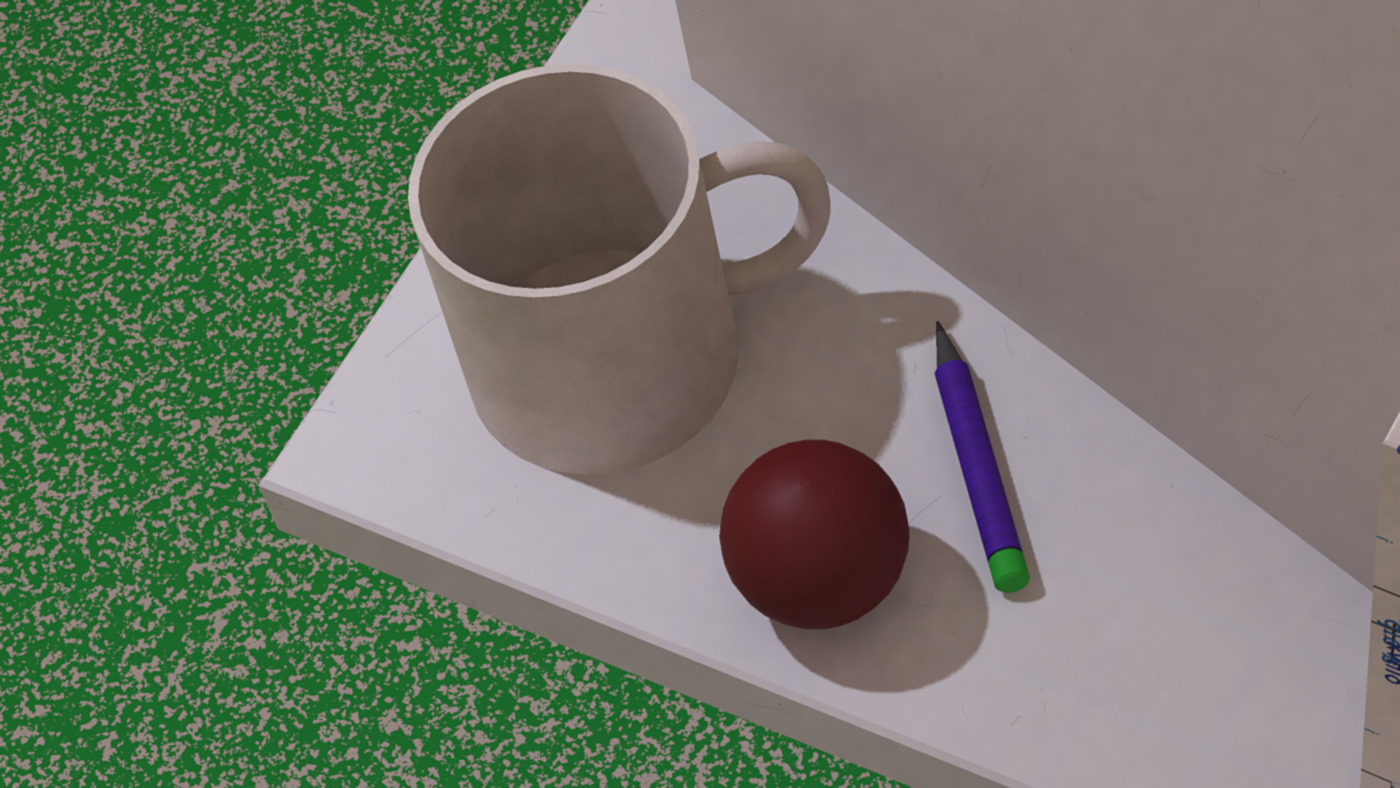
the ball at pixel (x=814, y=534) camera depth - 939mm
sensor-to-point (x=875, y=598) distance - 954mm
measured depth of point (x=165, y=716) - 1804mm
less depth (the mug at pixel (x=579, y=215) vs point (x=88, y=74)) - the mug at pixel (x=579, y=215)
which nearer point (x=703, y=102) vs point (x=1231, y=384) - point (x=1231, y=384)
